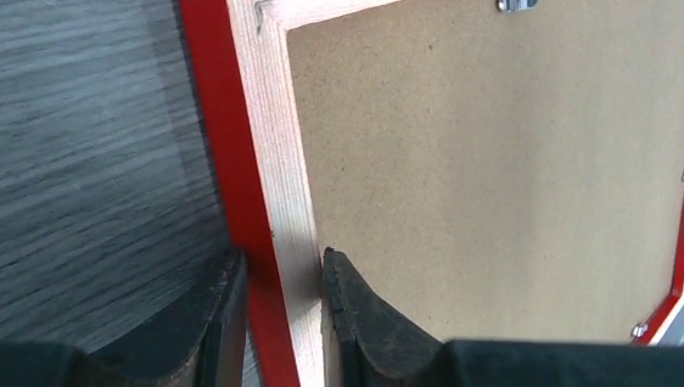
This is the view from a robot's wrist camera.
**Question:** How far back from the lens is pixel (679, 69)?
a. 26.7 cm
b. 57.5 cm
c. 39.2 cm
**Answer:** c. 39.2 cm

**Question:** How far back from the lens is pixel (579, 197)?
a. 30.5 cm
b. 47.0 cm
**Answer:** a. 30.5 cm

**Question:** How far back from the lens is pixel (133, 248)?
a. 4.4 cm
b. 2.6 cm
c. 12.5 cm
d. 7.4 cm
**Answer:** c. 12.5 cm

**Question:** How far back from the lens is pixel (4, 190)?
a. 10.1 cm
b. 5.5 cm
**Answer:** a. 10.1 cm

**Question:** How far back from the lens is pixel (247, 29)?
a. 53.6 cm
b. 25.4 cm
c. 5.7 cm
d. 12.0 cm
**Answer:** d. 12.0 cm

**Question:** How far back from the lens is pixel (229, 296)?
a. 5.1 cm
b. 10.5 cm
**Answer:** b. 10.5 cm

